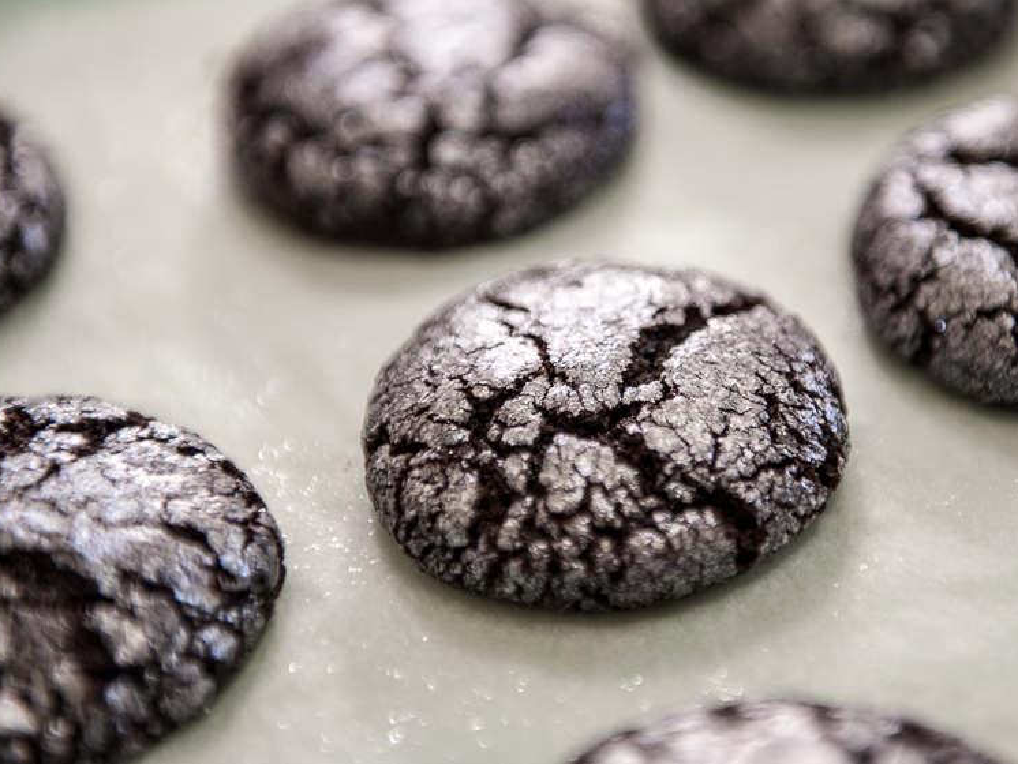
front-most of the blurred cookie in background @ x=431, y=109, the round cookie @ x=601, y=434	the round cookie
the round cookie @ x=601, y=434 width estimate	58 mm
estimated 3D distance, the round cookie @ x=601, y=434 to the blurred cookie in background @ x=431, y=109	68 mm
